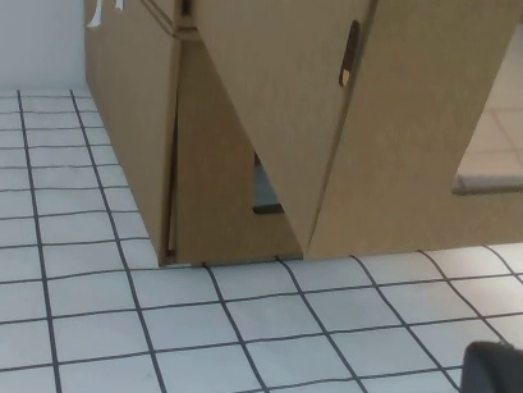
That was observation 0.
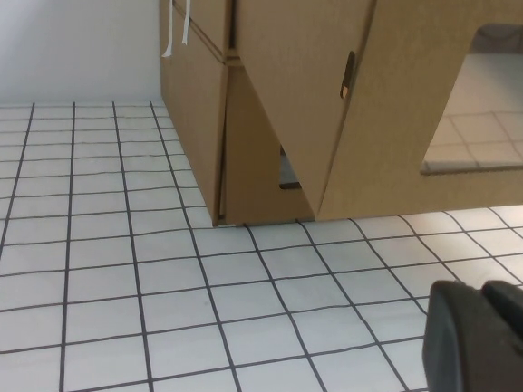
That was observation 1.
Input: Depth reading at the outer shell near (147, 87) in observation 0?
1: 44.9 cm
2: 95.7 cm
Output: 1
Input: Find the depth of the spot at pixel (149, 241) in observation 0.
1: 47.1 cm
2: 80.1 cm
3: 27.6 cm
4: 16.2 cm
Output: 1
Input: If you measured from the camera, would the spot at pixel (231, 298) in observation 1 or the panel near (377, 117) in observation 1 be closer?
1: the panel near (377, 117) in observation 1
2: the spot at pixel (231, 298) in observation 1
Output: 1
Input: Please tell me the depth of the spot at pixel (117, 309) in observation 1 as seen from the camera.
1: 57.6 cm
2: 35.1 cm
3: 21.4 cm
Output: 2
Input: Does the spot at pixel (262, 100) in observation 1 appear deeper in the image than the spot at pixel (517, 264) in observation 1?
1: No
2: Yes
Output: 1
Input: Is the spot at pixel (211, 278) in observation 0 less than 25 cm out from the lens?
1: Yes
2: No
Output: 2
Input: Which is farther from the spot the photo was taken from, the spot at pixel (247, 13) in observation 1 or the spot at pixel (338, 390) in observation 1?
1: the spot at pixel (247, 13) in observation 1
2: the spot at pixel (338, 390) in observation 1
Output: 1
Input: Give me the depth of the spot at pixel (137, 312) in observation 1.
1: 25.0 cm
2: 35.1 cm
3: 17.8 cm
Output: 2
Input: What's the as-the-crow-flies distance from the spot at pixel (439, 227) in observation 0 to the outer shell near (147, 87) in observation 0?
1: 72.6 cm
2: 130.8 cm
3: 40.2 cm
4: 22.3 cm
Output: 4
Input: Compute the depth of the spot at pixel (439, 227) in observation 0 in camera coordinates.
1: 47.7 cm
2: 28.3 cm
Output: 2
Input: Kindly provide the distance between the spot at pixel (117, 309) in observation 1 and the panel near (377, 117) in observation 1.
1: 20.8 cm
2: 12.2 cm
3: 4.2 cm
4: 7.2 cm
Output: 1
